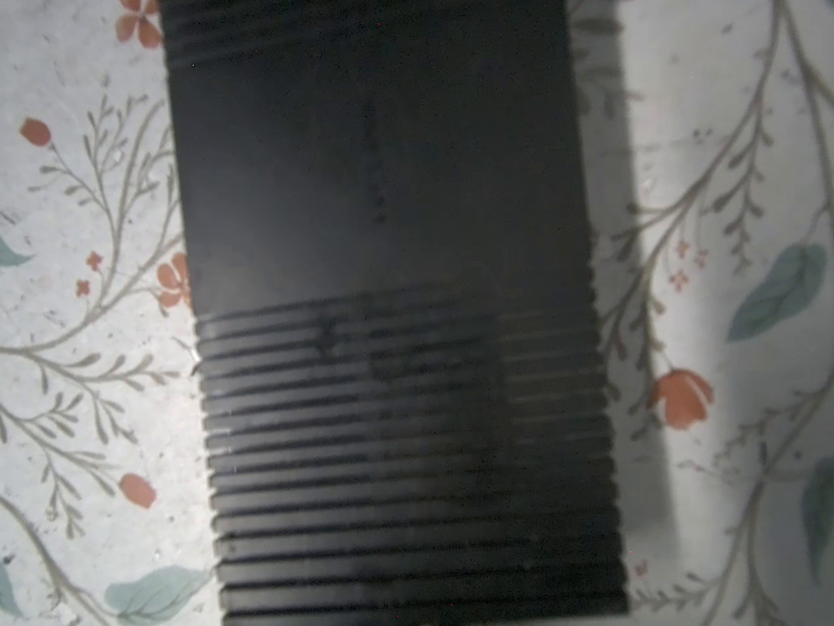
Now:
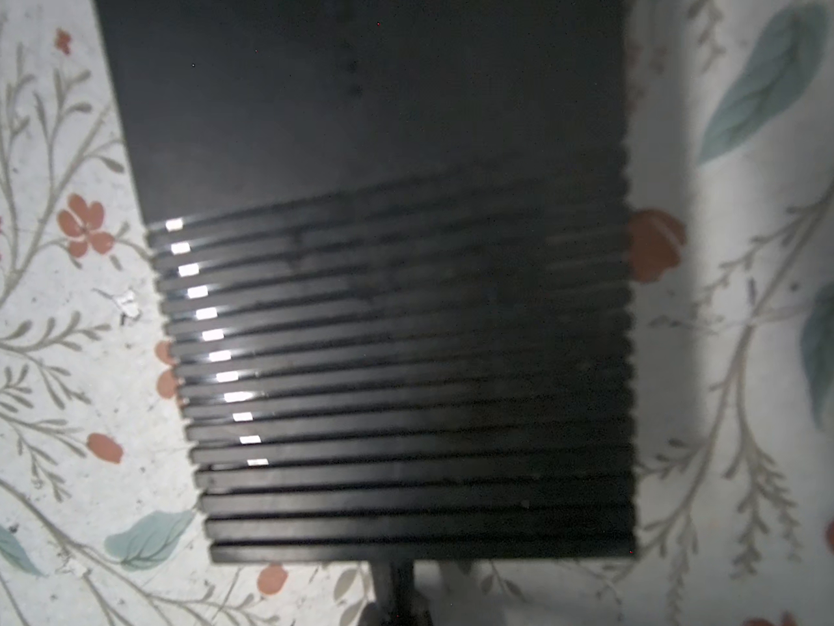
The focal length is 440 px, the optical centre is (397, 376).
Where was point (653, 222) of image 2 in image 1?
[687, 381]
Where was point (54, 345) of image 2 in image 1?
[117, 381]
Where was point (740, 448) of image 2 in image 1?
[748, 591]
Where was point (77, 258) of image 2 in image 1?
[165, 307]
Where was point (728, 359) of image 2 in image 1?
[742, 508]
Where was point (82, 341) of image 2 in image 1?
[147, 383]
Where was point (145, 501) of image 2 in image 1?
[164, 552]
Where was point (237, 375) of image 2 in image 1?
moved
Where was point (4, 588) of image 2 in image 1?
out of view
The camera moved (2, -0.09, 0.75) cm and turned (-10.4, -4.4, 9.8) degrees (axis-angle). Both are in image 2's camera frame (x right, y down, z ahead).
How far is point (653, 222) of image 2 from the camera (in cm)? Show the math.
Match in image 1: (687, 381)
Lens distortion: small, but non-square pixels can throw off triangulation
Depth ≈ 7.5 cm
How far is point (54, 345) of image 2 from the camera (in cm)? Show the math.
Match in image 1: (117, 381)
Lens distortion: small
Without the rotation = (117, 381) rotated by (10.4, 4.4, -9.8) degrees = (159, 346)
Disparity in x = 159 - 54 = 105 px
Pixels from centre = 159 - 397 = -238 px
Depth = (focal length × move right - pixels from centre × move ahead) / disparity = (440 × 2 - (-238) × 0.75) / 105 = (880 - (-178.5)) / 105 = 1058.5 / 105 = 10.1 cm
